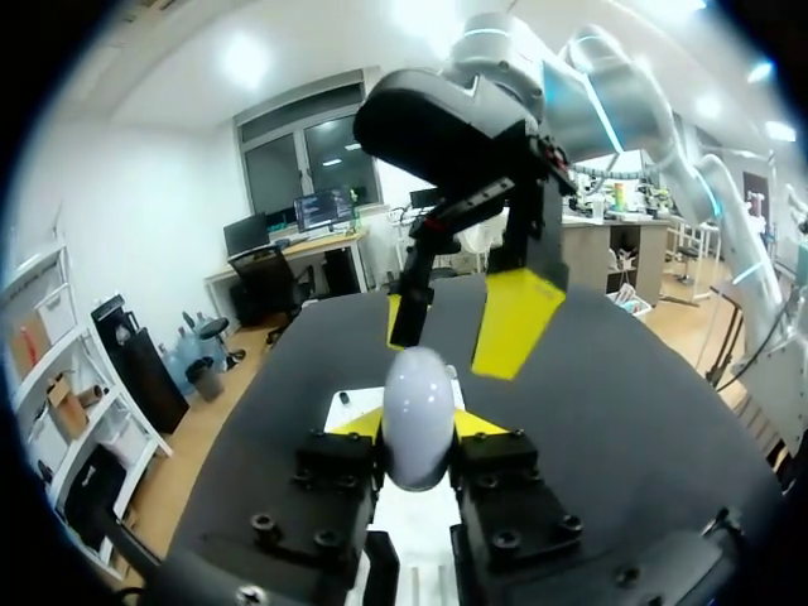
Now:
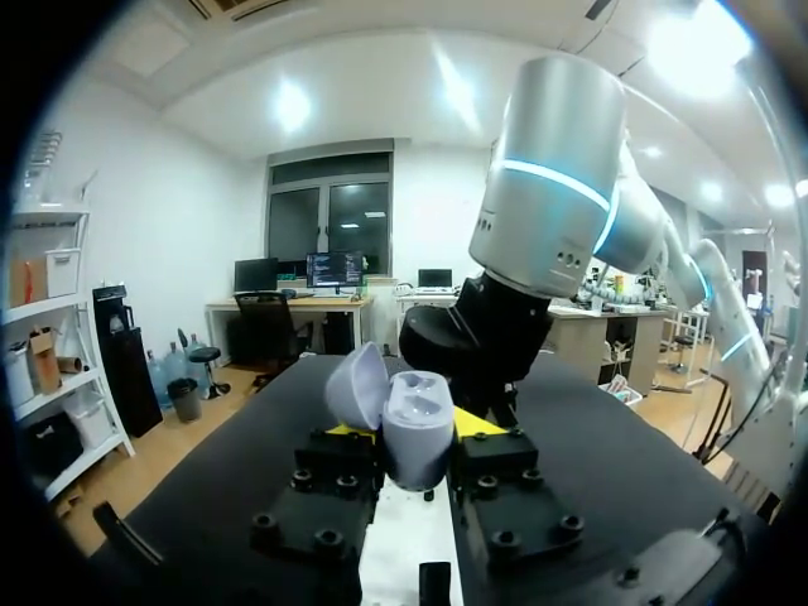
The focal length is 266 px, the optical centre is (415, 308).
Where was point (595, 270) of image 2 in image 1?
[592, 178]
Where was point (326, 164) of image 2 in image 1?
[295, 109]
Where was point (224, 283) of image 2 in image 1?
[217, 252]
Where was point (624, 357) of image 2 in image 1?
[630, 266]
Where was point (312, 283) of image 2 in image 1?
[304, 227]
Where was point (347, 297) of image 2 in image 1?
[342, 232]
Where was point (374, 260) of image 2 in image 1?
[362, 191]
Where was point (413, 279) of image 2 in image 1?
[405, 202]
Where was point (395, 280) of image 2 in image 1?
[387, 207]
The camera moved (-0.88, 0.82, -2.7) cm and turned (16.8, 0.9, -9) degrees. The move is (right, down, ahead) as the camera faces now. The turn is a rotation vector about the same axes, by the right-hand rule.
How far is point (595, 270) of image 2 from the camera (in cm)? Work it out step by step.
Match in image 1: (592, 178)
Lens distortion: too large to triangulate
Depth by eye: about 208.4 cm
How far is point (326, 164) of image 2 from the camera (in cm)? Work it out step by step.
Match in image 1: (295, 109)
Lens distortion: too large to triangulate
Depth by eye: about 277.6 cm
